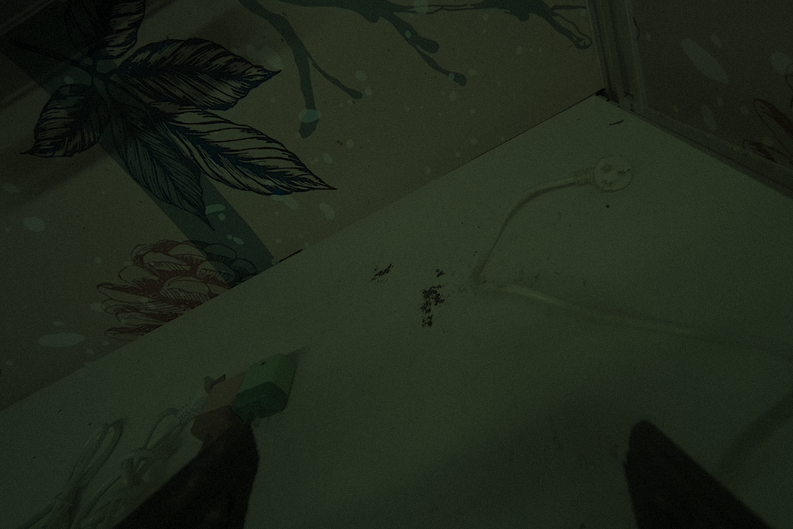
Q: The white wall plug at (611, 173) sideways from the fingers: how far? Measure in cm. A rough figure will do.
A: Right by 16 cm
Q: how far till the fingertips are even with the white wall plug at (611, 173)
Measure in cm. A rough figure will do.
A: Roughly 27 cm
